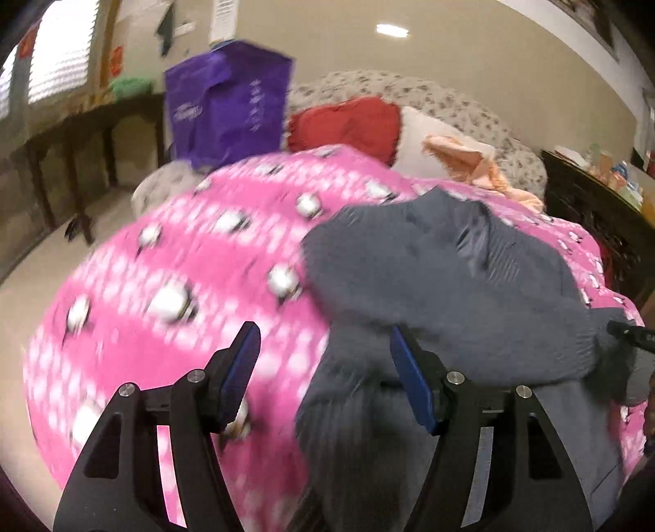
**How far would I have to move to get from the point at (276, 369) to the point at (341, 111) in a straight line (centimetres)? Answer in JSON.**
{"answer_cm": 88.2}

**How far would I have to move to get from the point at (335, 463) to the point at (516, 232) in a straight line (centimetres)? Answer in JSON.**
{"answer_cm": 42.1}

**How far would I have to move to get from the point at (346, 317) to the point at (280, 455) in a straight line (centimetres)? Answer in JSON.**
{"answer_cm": 11.2}

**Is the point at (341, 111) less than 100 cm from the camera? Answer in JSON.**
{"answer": true}

